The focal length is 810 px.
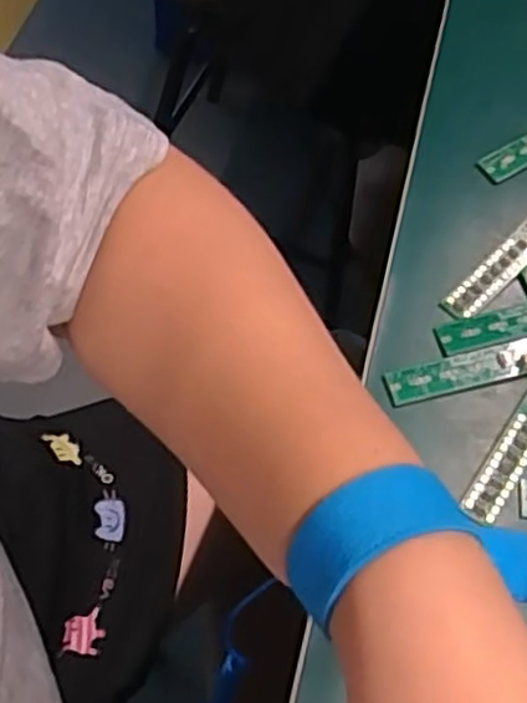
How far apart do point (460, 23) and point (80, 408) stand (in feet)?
1.18

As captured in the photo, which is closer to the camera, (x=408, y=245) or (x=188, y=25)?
(x=408, y=245)

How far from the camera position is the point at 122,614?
1.706 ft

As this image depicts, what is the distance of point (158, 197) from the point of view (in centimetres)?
26.6

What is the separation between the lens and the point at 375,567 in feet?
0.55

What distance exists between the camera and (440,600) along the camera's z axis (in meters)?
0.16

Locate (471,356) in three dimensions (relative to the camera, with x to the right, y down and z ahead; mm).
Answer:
(101, 2, 396)

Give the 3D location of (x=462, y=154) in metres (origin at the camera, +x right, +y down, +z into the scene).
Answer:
(0.112, -0.111, 0.456)

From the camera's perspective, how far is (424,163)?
1.473 feet

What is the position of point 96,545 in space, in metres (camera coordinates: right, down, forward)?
(-0.104, 0.121, 0.511)

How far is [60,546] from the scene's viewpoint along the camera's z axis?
504mm

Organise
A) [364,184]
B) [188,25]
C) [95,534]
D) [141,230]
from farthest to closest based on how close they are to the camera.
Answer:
[364,184]
[188,25]
[95,534]
[141,230]

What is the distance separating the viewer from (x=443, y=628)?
0.518 feet

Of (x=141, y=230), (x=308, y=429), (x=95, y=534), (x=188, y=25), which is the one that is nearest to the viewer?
(x=308, y=429)

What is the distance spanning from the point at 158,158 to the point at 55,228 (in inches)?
1.97

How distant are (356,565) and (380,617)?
0.50 inches

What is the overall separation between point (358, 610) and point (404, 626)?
0.035ft

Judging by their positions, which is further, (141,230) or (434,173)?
(434,173)

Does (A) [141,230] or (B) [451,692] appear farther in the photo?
(A) [141,230]

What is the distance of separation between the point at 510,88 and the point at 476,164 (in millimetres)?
60

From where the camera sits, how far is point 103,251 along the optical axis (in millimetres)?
260

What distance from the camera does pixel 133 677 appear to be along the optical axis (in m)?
0.56

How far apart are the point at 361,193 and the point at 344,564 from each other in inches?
41.64
